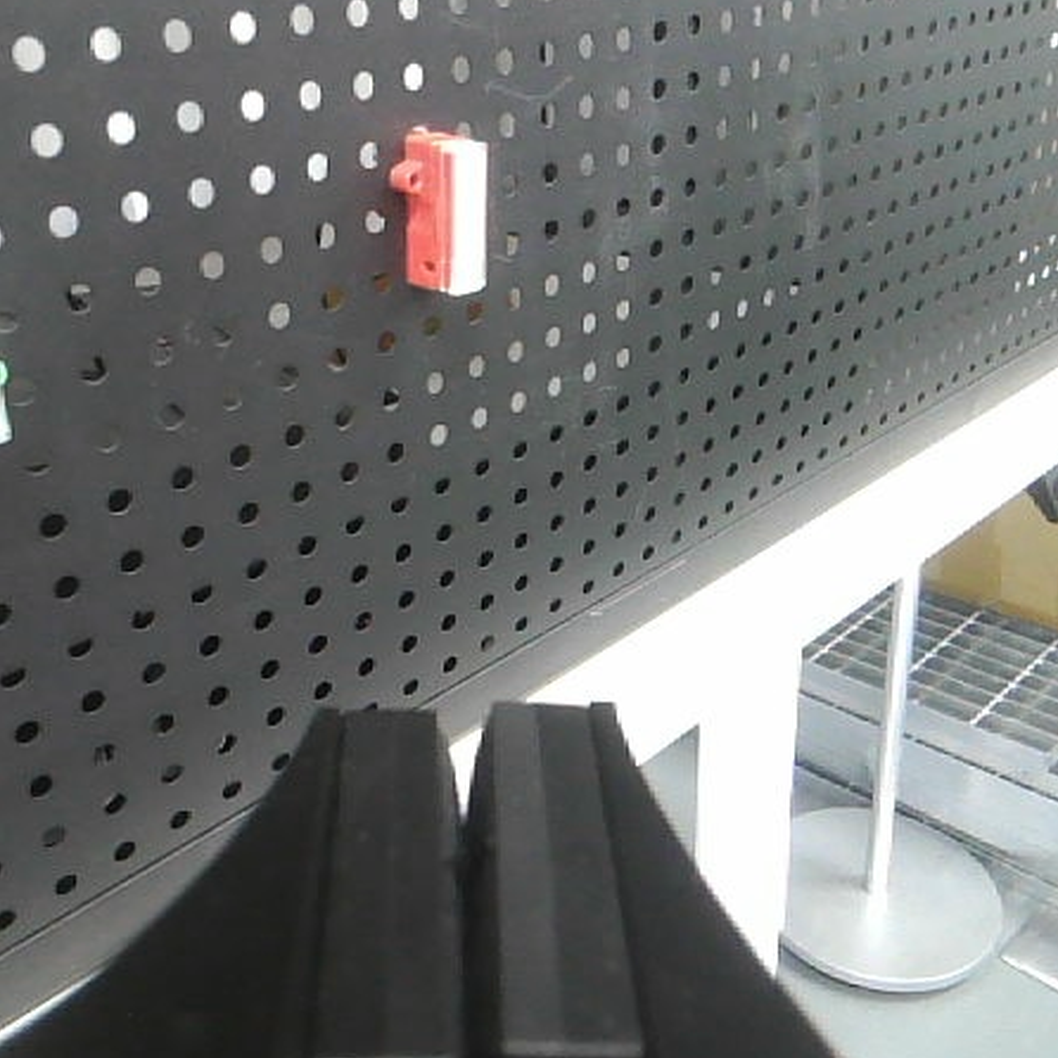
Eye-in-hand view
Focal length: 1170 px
Q: If this camera image were flipped horizontally once, which side of the red switch would the white beam be on: left or right? Format: JSON
A: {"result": "left"}
Q: To tow the white beam farther from the red switch, which way should the robot drag it, left or right? Format: JSON
A: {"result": "right"}
Q: Reading the image line by line, starting at the top like a page of text, which of the white beam or the red switch comes later? Format: JSON
A: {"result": "the white beam"}
Q: To get the red switch sharp after focusing on the white beam, would the focus have to move closer in? Format: JSON
A: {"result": "yes"}
